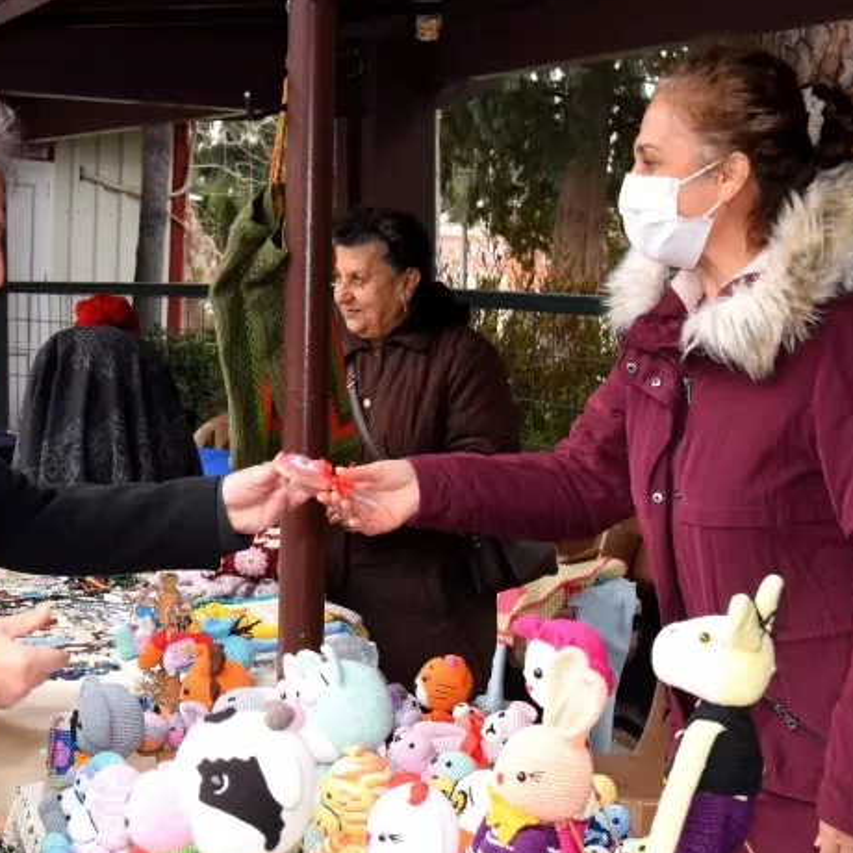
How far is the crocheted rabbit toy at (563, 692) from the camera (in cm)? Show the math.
Endpoints: (563, 618), (595, 751)
Actual size ≈ 14.4 cm
Size in pixels = sqrt((595 - 563)^2 + (751 - 618)^2) = 137 px
Focal length ≈ 1890 px
Distance = focal length * actual size / size in pixels = 1890 * 14.4 / 137 = 198.7 cm
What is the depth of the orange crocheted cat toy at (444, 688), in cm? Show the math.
Endpoints: (445, 654), (445, 721)
Actual size ≈ 9.8 cm
Size in pixels = 721 - 654 = 67 px
Distance = focal length * actual size / size in pixels = 1890 * 9.8 / 67 = 276.4 cm
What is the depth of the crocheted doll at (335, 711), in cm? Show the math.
Endpoints: (290, 654), (329, 764)
Actual size ≈ 15.3 cm
Size in pixels = sqrt((329 - 290)^2 + (764 - 654)^2) = 117 px
Distance = focal length * actual size / size in pixels = 1890 * 15.3 / 117 = 247.2 cm
